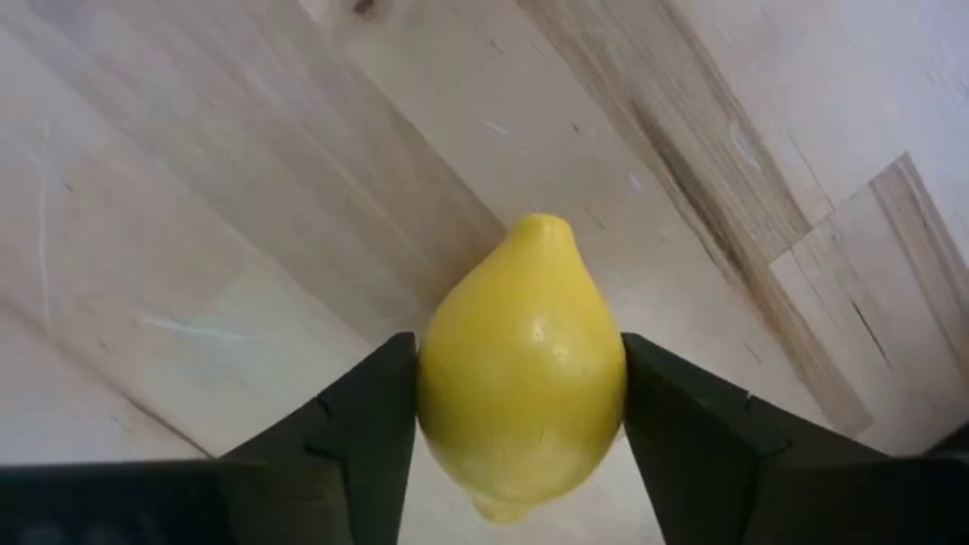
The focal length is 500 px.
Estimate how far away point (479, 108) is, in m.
0.113
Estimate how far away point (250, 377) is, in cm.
12.5
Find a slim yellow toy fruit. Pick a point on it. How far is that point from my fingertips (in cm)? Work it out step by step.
Where the fingertips would meet: at (529, 356), depth ≈ 10.9 cm
Slim yellow toy fruit: at (523, 356), depth ≈ 8.5 cm
Forward = object depth - fingertip depth = 8.5 - 10.9 = -2.4 cm
Right of the fingertips ≈ -0.3 cm
Down from the fingertips ≈ -0.4 cm
Straight-line distance = sqrt(forward^2 + right^2 + down^2) = sqrt((-2.4)^2 + (-0.3)^2 + (-0.4)^2) = 2.5 cm
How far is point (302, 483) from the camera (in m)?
0.048
